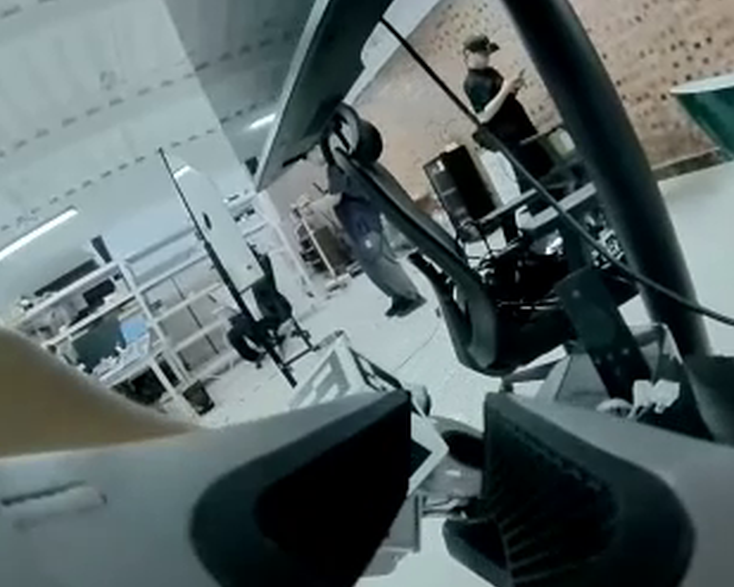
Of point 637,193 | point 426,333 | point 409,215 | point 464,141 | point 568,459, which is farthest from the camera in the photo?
point 464,141

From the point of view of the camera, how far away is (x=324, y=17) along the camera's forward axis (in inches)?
7.49

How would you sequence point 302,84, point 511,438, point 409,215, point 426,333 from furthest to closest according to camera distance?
point 426,333, point 409,215, point 302,84, point 511,438

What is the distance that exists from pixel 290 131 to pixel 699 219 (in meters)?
2.156

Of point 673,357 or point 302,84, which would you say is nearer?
point 673,357

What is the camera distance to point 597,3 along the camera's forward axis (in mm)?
1677

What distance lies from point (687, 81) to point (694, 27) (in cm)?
38.8

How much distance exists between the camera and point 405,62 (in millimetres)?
3350

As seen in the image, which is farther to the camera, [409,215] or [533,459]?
[409,215]

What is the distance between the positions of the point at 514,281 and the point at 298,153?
67.2 cm

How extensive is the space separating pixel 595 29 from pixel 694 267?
1.967 meters

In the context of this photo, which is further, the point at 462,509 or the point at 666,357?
the point at 462,509

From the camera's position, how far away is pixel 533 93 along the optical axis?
2551 millimetres

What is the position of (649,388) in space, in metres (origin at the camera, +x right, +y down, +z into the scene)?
(0.168, 0.067, 0.180)

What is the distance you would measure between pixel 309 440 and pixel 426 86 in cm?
394.1

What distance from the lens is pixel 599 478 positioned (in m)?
0.059

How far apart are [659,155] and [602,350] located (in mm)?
2899

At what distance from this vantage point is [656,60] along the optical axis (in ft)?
5.271

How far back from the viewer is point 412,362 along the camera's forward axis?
7.134 feet

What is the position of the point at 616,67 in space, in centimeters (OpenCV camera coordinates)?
(179.4, -162.5, 187.1)

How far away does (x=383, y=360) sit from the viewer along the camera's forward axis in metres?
2.388

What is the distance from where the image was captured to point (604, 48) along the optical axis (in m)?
1.852

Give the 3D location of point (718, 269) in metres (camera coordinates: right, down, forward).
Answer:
(1.450, -0.028, 1.067)
